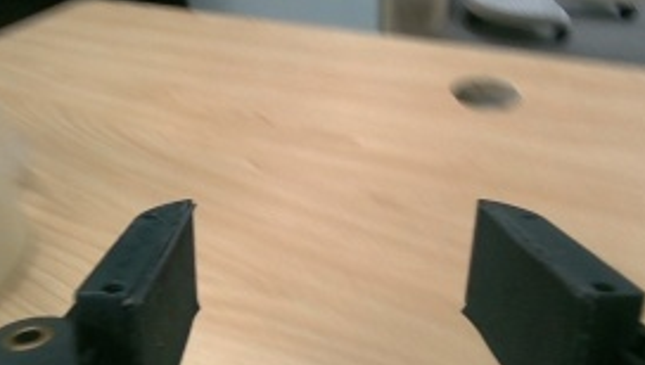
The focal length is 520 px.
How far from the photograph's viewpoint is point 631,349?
0.072 m

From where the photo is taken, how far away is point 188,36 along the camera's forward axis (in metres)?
0.549

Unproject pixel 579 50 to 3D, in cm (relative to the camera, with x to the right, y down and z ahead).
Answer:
(84.7, -43.4, 177.2)

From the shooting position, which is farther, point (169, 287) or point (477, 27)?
point (477, 27)

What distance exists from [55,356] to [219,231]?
241 mm

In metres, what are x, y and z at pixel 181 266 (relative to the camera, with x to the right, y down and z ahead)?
(-0.025, 0.015, 0.088)

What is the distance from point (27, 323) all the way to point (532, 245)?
76 mm

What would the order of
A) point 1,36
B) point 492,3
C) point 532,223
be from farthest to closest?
point 492,3
point 1,36
point 532,223

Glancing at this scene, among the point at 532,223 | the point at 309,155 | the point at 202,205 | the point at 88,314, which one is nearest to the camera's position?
the point at 88,314

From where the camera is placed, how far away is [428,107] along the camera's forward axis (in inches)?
15.65

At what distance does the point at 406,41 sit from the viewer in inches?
19.65

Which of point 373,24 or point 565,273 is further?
point 373,24

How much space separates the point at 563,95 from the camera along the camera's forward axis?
400 mm

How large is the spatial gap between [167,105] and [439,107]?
8.68 inches

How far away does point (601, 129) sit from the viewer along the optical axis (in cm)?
36.2

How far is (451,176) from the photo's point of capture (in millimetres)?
328

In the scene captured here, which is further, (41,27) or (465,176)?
(41,27)

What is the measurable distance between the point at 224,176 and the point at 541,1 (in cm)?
184.6

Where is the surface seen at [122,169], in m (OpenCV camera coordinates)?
(-0.141, -0.009, 0.355)

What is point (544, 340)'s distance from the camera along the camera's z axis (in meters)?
0.079

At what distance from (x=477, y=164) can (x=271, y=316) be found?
0.560 feet

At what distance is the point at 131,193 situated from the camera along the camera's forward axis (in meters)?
0.332

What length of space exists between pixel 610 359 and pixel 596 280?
1.1cm
